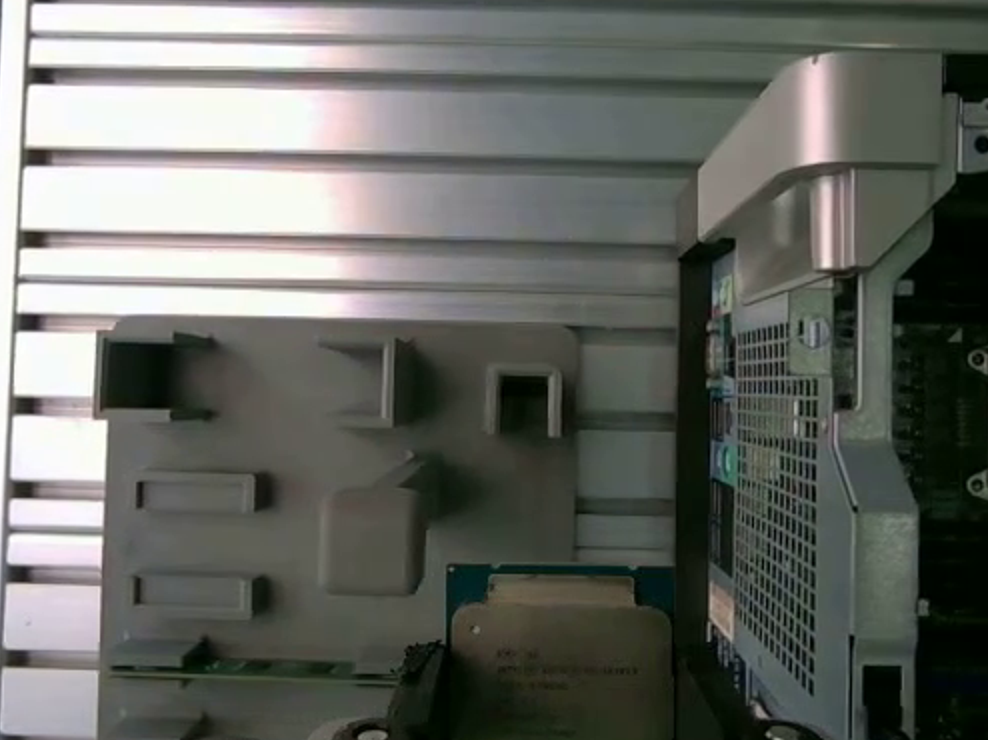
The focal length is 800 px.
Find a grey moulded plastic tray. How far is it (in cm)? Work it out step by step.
Location: (305, 469)
Endpoints: (105, 542), (573, 542)
Apparent size = 573 − 105 = 468 px
Actual size ≈ 21.7 cm
Depth = focal length × actual size ÷ apparent size = 800 × 21.7 ÷ 468 = 37.1 cm
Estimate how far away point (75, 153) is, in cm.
38.1
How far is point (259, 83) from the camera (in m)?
0.379
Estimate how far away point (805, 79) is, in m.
0.209
